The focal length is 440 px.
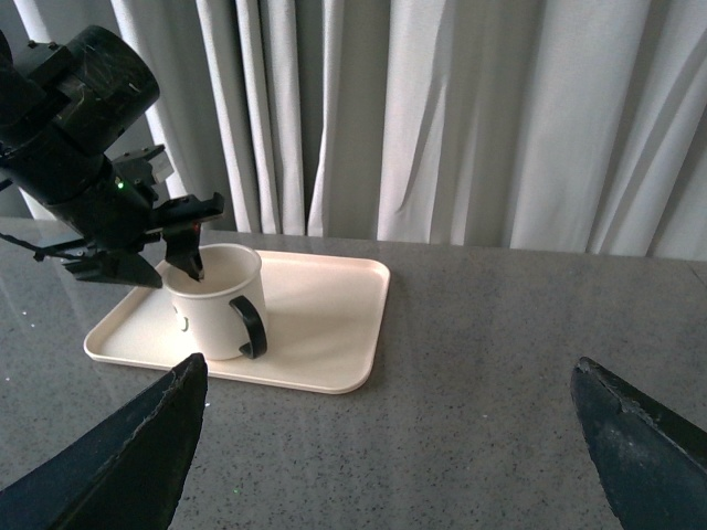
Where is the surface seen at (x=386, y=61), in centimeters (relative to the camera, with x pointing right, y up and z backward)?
(3.9, 25.2, -52.9)

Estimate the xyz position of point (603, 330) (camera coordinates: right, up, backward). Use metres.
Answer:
(0.271, -0.066, -0.474)

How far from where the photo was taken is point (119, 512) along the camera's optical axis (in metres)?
0.068

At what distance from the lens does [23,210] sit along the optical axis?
76.0 centimetres

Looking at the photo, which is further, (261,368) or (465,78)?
(465,78)

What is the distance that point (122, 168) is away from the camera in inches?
13.83

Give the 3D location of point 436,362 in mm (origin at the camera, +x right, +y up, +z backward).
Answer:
(82, -92, -438)

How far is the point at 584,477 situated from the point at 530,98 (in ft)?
1.330

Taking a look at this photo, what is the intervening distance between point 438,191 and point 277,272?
9.33 inches

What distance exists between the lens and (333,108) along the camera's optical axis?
0.543 meters

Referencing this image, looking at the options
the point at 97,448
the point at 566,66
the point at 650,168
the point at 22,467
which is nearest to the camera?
the point at 97,448

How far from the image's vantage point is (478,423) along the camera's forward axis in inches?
14.74

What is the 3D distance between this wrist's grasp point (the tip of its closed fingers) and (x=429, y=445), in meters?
0.288

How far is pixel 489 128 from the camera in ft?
1.784

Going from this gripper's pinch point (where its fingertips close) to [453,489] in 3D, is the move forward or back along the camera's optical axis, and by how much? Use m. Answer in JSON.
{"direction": "forward", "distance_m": 0.224}

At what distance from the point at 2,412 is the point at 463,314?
46.2cm

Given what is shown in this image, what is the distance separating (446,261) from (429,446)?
303 mm

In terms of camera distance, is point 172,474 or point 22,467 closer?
point 172,474

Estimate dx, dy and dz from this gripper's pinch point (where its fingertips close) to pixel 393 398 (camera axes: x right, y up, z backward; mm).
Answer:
(28, -94, -299)

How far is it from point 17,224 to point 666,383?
0.941 m

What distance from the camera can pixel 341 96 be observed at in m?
0.549

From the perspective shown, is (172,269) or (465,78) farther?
(465,78)

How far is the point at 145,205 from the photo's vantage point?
0.355 metres

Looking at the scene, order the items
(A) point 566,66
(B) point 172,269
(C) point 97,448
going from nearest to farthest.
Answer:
(C) point 97,448, (B) point 172,269, (A) point 566,66

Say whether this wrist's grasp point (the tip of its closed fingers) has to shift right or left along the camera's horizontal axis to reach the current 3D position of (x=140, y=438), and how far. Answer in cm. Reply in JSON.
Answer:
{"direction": "left", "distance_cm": 4.3}

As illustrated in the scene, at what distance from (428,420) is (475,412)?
0.043m

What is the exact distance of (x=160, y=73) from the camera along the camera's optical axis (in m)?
0.564
